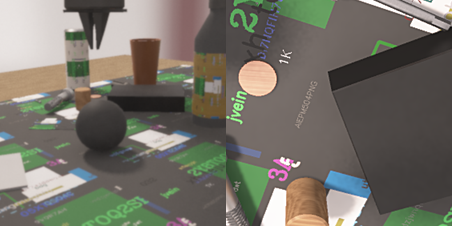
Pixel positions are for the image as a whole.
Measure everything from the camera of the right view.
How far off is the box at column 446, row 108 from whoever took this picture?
Approximately 20.8 centimetres
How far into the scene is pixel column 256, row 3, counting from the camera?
Approximately 19.6 centimetres
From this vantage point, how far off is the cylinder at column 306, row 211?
Approximately 22.7 centimetres
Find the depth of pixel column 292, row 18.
Approximately 20.3 centimetres
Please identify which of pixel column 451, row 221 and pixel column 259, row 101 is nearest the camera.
Pixel column 259, row 101
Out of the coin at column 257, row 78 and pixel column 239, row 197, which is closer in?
The coin at column 257, row 78
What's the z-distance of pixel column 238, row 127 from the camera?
Approximately 23.3 centimetres
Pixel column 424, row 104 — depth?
Approximately 20.5 centimetres
